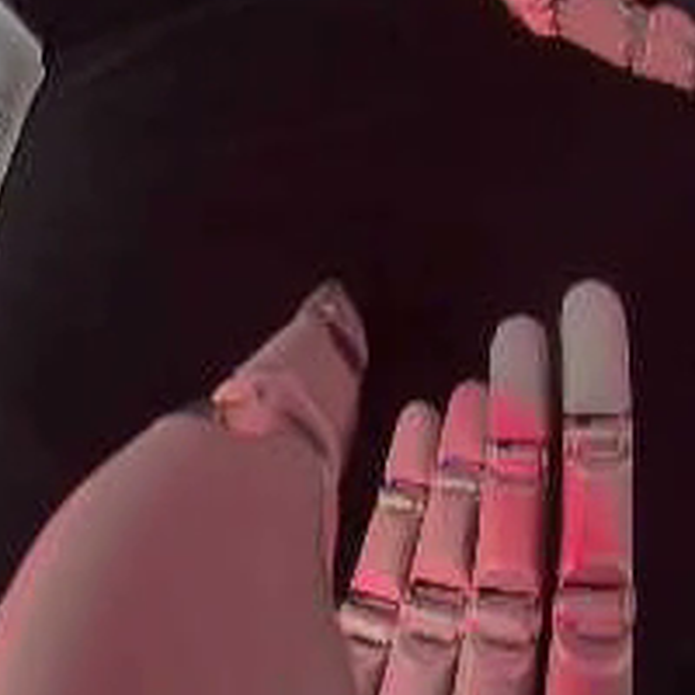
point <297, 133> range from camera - 734 millimeters
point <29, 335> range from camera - 848 millimeters
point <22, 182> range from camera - 1122 millimeters
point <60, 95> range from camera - 1208 millimeters
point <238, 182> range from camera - 747 millimeters
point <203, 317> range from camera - 670 millimeters
